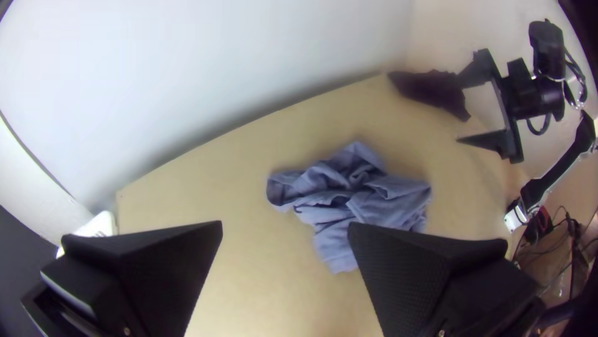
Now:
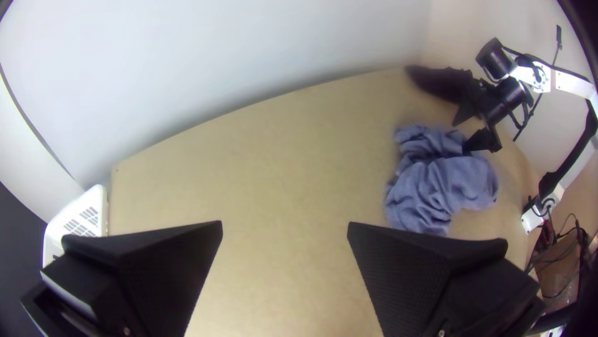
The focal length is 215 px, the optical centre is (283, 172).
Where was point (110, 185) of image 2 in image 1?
[116, 210]
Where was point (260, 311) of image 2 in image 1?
[260, 316]
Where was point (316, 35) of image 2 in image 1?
[301, 49]
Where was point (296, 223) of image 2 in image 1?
[287, 238]
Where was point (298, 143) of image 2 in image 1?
[286, 163]
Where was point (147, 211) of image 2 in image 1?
hidden
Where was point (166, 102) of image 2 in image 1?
[161, 124]
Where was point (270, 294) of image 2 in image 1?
[268, 301]
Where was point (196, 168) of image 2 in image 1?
[195, 191]
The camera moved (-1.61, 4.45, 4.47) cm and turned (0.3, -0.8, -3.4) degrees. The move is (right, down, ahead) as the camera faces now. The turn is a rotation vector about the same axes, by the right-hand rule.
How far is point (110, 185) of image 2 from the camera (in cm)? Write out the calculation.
Same point in image 1: (116, 210)
Lens distortion: too large to triangulate
Depth by eye ≈ 43.5 cm
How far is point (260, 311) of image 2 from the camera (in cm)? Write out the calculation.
Same point in image 1: (260, 316)
Lens distortion: too large to triangulate
Depth by eye ≈ 26.9 cm
